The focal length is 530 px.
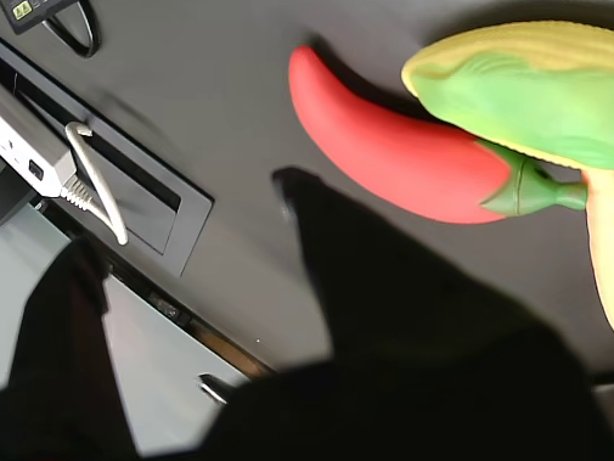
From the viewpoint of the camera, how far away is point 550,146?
160mm

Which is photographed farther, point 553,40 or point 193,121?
point 193,121

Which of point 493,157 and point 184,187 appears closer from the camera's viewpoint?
point 493,157

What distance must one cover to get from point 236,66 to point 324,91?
66 millimetres

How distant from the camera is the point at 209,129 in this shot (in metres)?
0.32

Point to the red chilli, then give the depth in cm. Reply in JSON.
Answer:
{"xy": [396, 153], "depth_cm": 21.9}

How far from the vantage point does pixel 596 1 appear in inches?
5.91

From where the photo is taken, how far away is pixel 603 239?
0.19m

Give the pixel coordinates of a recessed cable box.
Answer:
(113, 168)

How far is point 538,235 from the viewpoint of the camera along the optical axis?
24.5 cm

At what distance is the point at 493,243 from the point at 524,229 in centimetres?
2.3

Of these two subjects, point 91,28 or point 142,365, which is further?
point 142,365

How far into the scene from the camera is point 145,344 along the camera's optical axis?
53.8 centimetres

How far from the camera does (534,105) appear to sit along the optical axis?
6.09 inches

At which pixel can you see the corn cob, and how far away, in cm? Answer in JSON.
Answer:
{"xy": [562, 97], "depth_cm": 14.8}

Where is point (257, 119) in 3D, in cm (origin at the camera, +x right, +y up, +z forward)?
(-2.8, 6.2, 29.0)

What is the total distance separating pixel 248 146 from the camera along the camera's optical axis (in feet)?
1.02

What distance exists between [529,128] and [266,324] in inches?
14.26

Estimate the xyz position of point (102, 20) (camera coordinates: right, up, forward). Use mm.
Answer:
(-129, 134, 289)

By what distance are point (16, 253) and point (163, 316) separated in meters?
0.19
